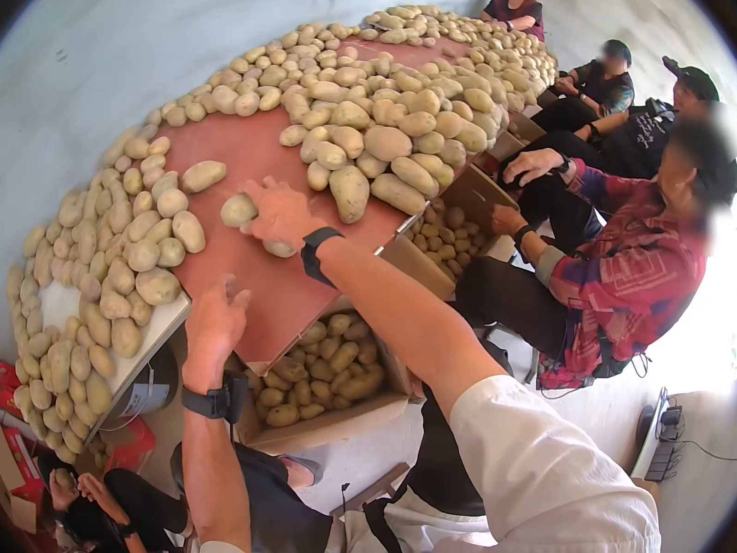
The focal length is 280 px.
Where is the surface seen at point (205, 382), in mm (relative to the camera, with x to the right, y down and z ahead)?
(-180, 117, 260)

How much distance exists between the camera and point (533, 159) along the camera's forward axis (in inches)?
21.39

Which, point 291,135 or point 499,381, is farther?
point 291,135

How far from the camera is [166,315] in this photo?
0.414 m

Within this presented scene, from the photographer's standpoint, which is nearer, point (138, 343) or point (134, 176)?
point (138, 343)

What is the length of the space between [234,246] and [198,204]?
0.521 ft

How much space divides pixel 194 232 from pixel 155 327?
0.190m

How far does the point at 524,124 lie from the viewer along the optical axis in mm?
1162

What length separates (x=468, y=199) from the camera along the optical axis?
3.377 feet

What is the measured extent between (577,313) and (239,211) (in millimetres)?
734

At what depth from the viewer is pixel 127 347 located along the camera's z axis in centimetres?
35.0

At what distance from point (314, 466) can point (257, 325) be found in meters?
0.522

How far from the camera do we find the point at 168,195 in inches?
16.17

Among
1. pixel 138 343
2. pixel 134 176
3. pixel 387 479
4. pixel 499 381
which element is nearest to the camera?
pixel 499 381

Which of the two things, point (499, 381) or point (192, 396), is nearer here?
point (499, 381)

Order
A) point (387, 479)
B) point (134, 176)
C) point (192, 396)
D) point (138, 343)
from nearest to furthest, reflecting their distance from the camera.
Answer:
1. point (192, 396)
2. point (138, 343)
3. point (134, 176)
4. point (387, 479)

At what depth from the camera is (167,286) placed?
0.388 m

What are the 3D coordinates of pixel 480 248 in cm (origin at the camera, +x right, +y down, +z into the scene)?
(41.7, -10.5, 99.4)

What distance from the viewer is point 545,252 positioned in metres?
0.518

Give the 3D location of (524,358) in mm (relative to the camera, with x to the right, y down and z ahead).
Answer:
(576, 301, 897)

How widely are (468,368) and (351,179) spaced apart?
0.376 meters

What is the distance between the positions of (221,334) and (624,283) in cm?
64.7

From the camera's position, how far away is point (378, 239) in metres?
0.508
